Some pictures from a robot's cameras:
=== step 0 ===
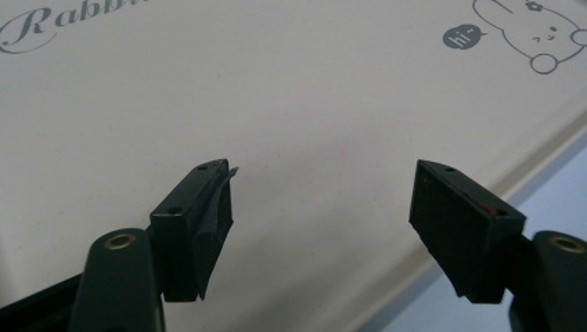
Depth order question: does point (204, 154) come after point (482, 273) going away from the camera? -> yep
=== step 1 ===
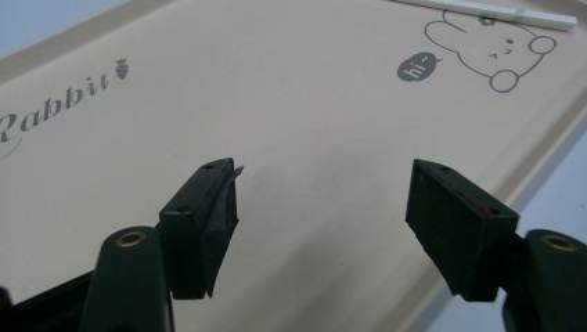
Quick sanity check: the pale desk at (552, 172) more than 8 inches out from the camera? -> nope
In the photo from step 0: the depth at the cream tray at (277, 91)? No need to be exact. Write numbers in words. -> six inches
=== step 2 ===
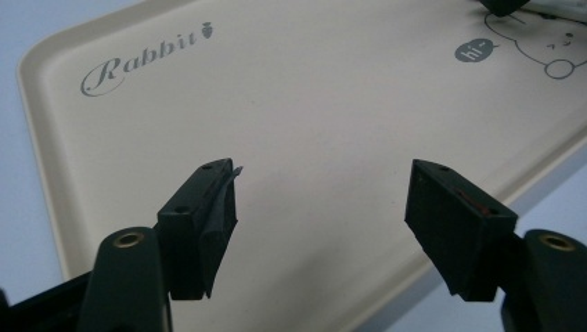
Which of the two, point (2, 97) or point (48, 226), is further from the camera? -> point (2, 97)
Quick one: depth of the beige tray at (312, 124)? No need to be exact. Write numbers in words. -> seven inches
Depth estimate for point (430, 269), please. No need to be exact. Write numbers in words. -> five inches
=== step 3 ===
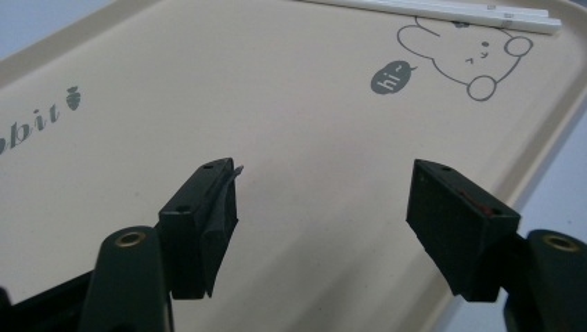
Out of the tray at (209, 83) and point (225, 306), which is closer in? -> point (225, 306)
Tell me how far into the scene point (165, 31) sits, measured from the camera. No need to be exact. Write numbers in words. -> eight inches
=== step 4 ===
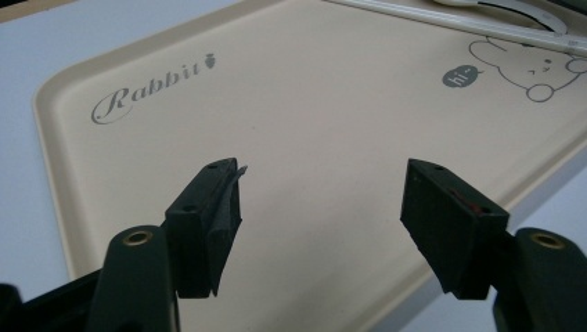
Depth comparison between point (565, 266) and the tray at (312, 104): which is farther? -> the tray at (312, 104)
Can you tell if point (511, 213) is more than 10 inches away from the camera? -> nope
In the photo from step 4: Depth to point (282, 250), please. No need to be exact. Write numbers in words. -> six inches
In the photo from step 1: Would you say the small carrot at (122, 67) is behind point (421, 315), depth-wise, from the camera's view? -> yep
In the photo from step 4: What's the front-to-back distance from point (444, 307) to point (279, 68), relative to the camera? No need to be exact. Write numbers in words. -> four inches
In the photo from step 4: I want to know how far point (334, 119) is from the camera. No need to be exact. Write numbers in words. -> eight inches
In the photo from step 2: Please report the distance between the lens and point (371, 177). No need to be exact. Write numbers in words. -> six inches
